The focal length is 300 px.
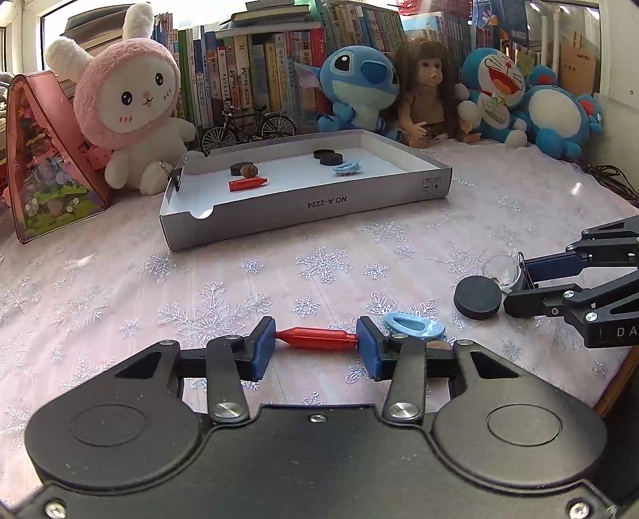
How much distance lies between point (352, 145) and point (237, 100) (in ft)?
0.794

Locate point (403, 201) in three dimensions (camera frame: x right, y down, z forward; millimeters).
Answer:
(90, -52, 299)

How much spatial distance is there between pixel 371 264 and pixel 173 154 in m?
0.351

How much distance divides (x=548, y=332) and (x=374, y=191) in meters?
0.199

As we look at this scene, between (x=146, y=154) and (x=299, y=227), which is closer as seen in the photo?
(x=299, y=227)

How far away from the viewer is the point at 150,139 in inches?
14.09

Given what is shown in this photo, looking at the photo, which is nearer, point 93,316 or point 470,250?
point 93,316

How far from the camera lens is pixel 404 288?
7.83 inches

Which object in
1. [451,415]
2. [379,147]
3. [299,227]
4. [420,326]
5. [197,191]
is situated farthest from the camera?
[379,147]

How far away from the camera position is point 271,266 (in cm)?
22.5

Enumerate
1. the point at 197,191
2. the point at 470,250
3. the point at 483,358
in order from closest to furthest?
the point at 483,358 → the point at 470,250 → the point at 197,191

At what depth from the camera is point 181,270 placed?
8.83 inches

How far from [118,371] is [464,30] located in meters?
0.907

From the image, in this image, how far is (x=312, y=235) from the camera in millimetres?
258

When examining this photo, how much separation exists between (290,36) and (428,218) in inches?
18.21

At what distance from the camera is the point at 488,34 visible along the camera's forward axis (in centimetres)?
55.7

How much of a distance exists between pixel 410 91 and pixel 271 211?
418 millimetres

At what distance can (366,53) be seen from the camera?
16.51 inches

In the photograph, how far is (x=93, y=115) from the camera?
26.2 cm

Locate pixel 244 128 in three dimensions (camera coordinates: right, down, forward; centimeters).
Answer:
(-13.7, -23.0, 51.4)

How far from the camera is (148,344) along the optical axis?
6.37 inches

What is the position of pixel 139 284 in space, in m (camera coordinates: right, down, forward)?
(-0.144, 0.027, 0.209)

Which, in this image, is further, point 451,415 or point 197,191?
point 197,191
